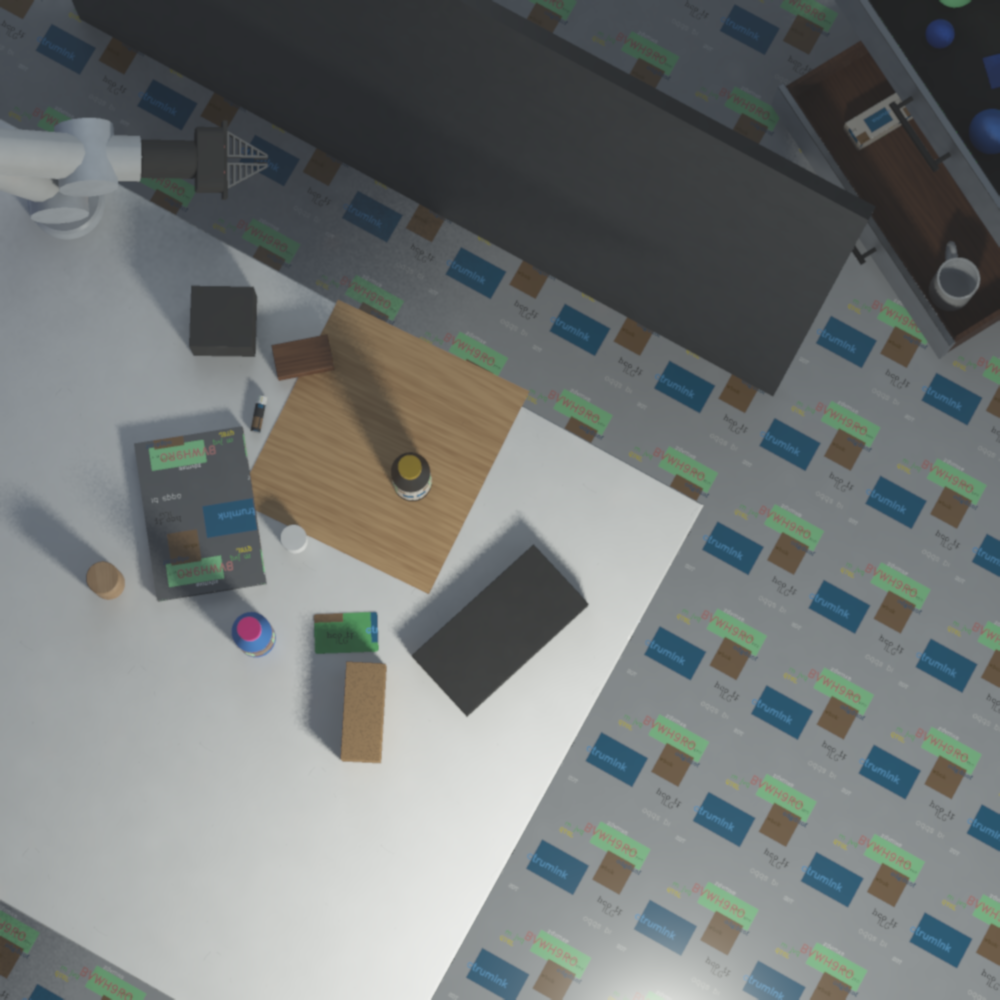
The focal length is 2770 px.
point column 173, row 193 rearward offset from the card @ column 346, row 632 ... 0.91 m
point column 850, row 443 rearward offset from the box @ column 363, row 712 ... 0.91 m
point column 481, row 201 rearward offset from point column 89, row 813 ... 0.70 m
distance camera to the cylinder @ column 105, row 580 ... 3.66 m
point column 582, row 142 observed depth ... 3.78 m
